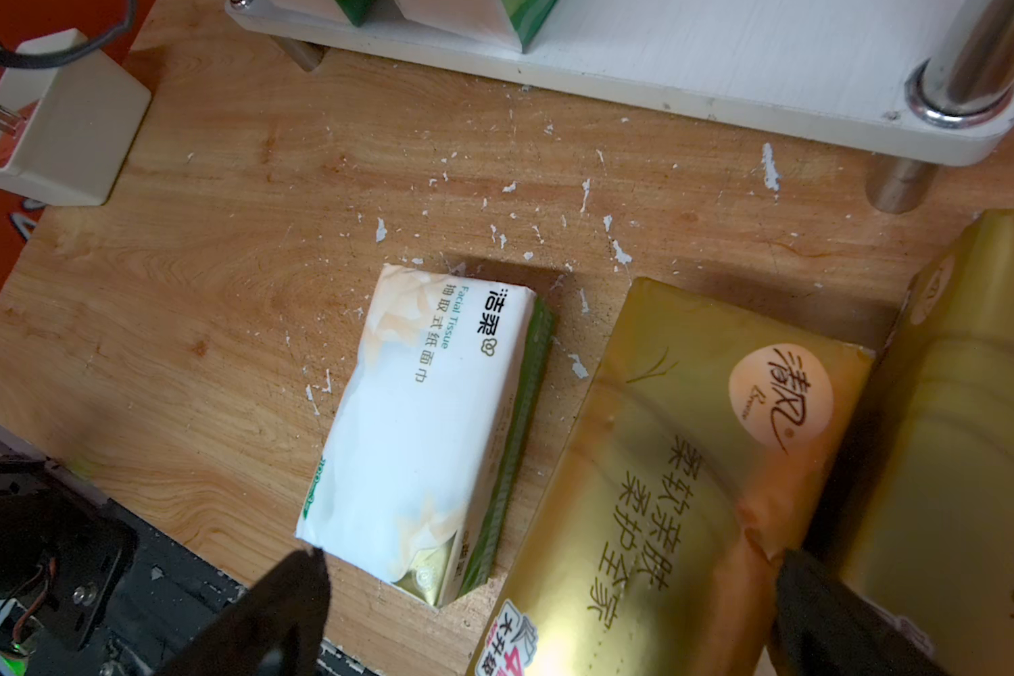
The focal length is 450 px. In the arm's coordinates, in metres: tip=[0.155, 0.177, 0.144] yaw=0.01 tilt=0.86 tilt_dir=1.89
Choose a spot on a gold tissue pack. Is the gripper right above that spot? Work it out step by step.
Gold tissue pack: at (622, 639)
Going straight down, the gripper lands at: (616, 552)
Gap right in the picture ≈ 0.002 m
Gap up in the picture ≈ -0.022 m
Picture right, in the arm's axes = (cos(yaw), sin(yaw)) = (cos(0.01), sin(0.01)) = (1.000, 0.010)
Picture up, in the arm's axes = (-sin(yaw), cos(yaw)) = (-0.010, 1.000)
Move = gap right × picture right + gap up × picture up = 0.002 × (1.000, 0.010) + (-0.022) × (-0.010, 1.000) = (0.002, -0.022) m
Goal = tip + move = (0.155, 0.177) + (0.002, -0.022) = (0.157, 0.155) m
Length of the move = √(0.002² + (-0.022)²) = 0.022 m
Lined up (within 0.02 m)? 0.022 ≥ 0.02, so no
